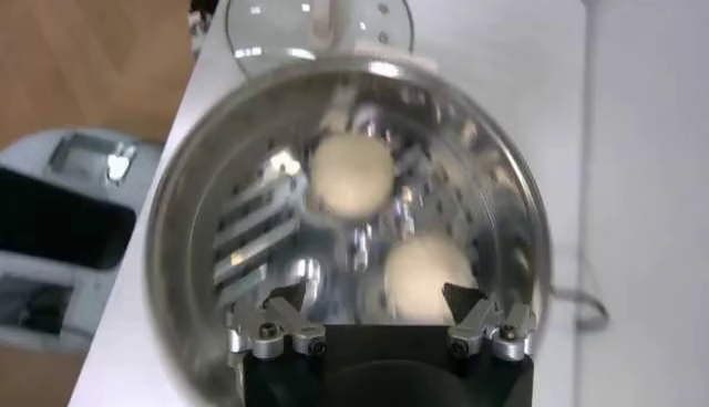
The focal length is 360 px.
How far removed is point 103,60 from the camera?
1195 millimetres

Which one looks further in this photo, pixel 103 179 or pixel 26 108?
pixel 26 108

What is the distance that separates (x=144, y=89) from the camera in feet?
3.912

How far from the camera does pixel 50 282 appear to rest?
0.859 meters

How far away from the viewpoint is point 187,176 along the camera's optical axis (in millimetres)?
281

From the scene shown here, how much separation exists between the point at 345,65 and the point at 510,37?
0.421 m

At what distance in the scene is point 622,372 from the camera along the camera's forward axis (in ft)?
1.579

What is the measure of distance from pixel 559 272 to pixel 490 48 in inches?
14.50

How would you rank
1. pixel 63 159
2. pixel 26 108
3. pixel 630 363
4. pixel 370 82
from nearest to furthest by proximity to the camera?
pixel 370 82 → pixel 630 363 → pixel 63 159 → pixel 26 108

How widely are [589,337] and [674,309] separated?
0.137 m

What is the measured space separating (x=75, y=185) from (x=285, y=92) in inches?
36.24

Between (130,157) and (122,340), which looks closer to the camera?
(122,340)

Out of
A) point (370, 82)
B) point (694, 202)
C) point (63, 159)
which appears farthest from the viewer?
point (63, 159)

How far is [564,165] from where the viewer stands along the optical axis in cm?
55.7

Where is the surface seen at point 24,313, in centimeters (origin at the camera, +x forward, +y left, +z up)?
(84.1, 77.9, -25.3)

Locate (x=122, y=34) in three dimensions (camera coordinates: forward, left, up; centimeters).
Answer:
(122.0, 80.2, 57.8)

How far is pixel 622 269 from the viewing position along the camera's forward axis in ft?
1.695

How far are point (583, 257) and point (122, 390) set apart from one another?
0.619m

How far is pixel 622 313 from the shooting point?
502 mm

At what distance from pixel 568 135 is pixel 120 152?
1.069 metres

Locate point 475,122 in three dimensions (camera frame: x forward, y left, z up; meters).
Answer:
(0.308, -0.100, 0.071)

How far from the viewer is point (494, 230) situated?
314mm

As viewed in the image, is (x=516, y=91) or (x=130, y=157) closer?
(x=516, y=91)
